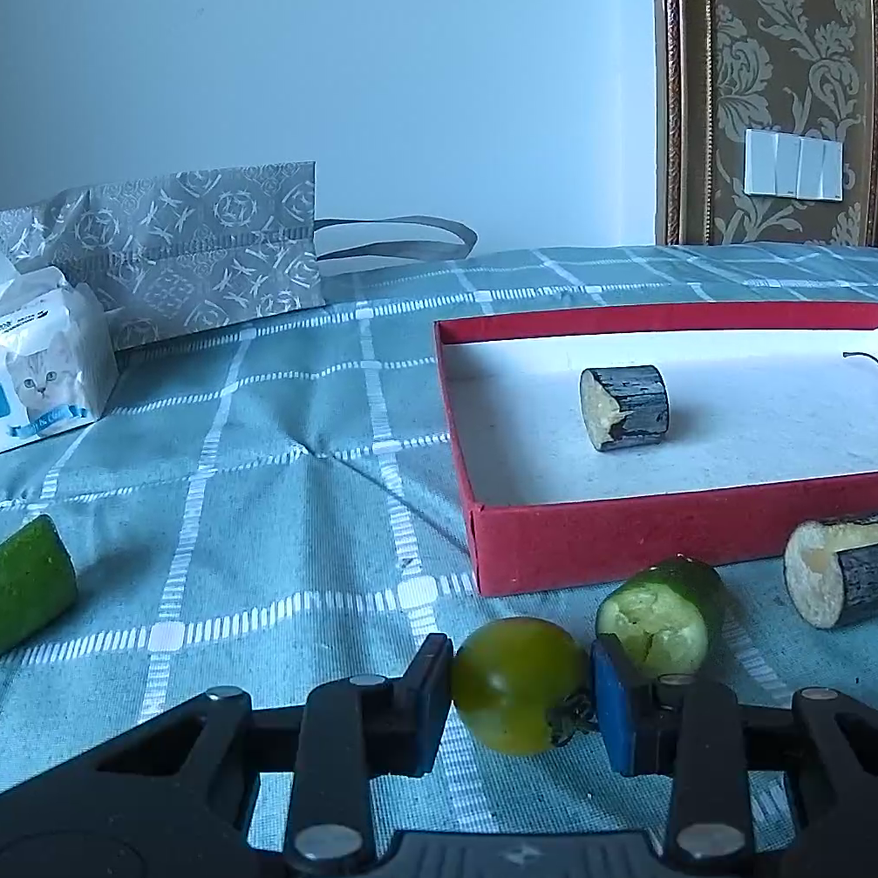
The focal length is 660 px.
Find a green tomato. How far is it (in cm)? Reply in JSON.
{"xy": [516, 685], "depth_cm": 13.2}
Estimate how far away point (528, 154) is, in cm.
71.2
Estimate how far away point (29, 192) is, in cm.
55.1
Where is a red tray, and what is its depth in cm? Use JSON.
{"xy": [599, 559], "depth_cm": 20.0}
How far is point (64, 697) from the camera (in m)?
0.164
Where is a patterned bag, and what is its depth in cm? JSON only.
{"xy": [180, 254], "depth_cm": 42.0}
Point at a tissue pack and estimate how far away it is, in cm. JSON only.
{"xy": [6, 384], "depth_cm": 28.6}
